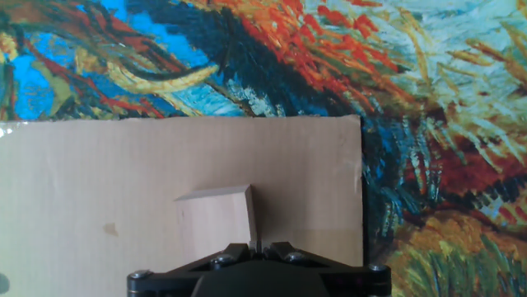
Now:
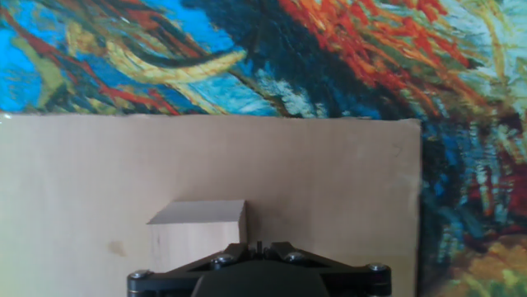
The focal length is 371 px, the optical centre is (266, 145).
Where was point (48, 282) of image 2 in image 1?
[57, 262]
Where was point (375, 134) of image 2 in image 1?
[325, 129]
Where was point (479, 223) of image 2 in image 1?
[416, 200]
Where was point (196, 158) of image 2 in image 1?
[179, 153]
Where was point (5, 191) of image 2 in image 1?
[22, 186]
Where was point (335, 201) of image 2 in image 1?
[295, 185]
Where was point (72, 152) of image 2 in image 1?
[79, 151]
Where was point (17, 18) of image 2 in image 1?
[35, 45]
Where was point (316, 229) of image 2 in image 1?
[280, 209]
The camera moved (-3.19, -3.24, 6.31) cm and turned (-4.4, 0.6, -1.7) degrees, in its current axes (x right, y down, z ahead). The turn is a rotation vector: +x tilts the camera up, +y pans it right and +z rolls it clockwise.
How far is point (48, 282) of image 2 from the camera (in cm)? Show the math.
Match in image 1: (57, 262)
Lens distortion: small
Without the rotation = (57, 262) rotated by (4.4, -0.6, 1.7) degrees = (53, 226)
Shift in y = 226 - 282 = -56 px
Pixels from centre = 226 - 145 = 81 px
Depth = (focal length × move down - pixels from centre × move ahead) / shift = (371 × (-3.24) - 81 × 6.31) / (-56) = (-1202.04 - 511.11) / (-56) = -1713.15 / (-56) = 30.6 cm
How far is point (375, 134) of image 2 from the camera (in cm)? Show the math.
Match in image 1: (325, 129)
Lens distortion: small
Without the rotation = (325, 129) rotated by (4.4, -0.6, 1.7) degrees = (322, 102)
Shift in x = 322 - 375 = -53 px
Pixels from centre = 322 - 266 = 56 px
Depth = (focal length × move right - pixels from centre × move ahead) / shift = (371 × (-3.19) - 56 × 6.31) / (-53) = (-1183.49 - 353.36) / (-53) = -1536.85 / (-53) = 29.0 cm
